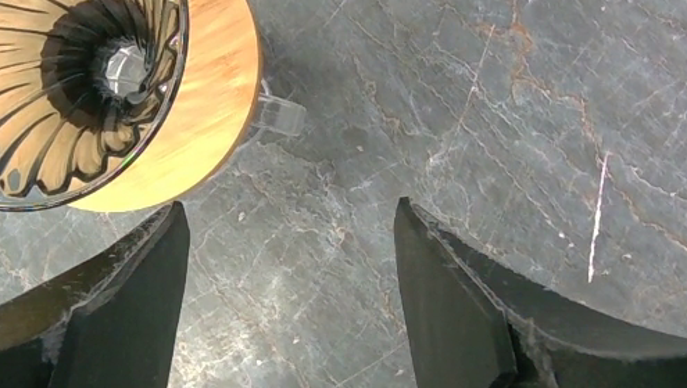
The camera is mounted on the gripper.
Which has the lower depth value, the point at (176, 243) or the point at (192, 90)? point at (176, 243)
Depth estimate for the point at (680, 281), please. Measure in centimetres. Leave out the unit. 32.7
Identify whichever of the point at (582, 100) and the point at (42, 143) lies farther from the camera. point at (582, 100)
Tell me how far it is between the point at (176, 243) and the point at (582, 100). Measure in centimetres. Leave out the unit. 25.8
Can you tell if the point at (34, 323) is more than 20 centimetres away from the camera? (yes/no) No.
